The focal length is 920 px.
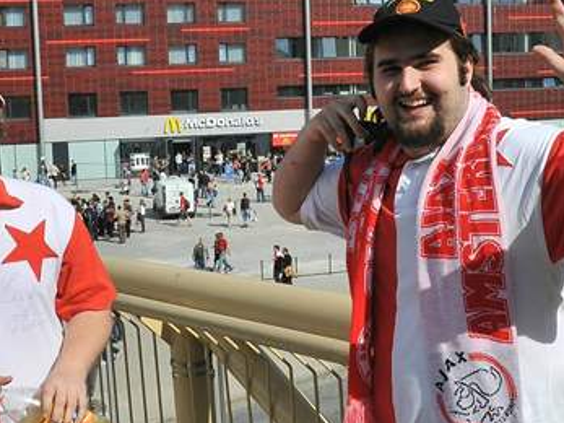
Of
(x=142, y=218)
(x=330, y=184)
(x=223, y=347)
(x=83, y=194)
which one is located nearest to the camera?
(x=330, y=184)

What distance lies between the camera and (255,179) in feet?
173

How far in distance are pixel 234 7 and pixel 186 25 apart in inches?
133

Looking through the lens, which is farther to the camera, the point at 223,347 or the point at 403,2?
the point at 223,347

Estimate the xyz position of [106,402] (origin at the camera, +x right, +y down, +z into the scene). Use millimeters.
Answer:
(-860, 931, 4542)

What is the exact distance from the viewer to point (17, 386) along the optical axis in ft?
7.80

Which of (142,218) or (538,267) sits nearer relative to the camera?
(538,267)

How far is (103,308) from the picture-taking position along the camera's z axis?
8.25 ft

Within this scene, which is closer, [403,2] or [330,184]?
[403,2]

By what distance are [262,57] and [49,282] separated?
58323 mm

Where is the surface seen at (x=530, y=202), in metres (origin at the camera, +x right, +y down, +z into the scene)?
(0.50, -0.02, 1.90)

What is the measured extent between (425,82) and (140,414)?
303 cm

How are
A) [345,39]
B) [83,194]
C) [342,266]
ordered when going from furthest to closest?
[345,39] → [83,194] → [342,266]

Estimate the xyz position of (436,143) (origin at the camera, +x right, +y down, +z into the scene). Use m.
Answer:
(0.34, -0.15, 2.06)

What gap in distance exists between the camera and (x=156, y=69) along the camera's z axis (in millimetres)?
58657

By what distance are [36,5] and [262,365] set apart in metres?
56.2

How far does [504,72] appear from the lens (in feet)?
204

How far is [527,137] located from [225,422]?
7.22 feet

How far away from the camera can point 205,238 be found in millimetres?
36926

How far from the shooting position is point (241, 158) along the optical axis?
57516mm

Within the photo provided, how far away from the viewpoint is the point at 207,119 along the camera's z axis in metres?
59.2

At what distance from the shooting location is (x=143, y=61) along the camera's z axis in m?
58.6

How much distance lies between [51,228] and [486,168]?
1163mm
